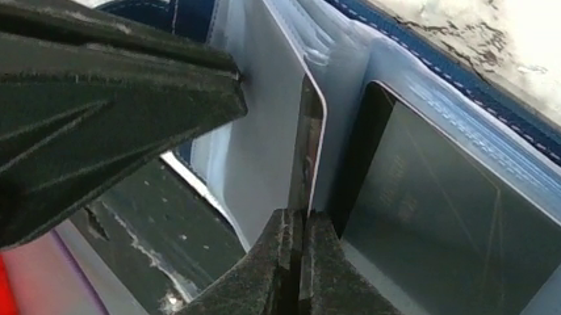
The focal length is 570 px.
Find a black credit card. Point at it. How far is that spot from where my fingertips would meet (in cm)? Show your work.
Where the fingertips would meet: at (306, 223), depth ≈ 14.9 cm
Black credit card: at (452, 244), depth ≈ 13.2 cm
Forward = object depth − fingertip depth = 13.2 − 14.9 = -1.7 cm
Right of the fingertips ≈ 3.4 cm
Down from the fingertips ≈ 0.3 cm
Distance = √(forward² + right² + down²) = √((-1.7)² + 3.4² + 0.3²) = 3.8 cm
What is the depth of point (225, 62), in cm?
15.9
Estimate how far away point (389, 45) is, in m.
0.125
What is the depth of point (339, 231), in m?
0.161
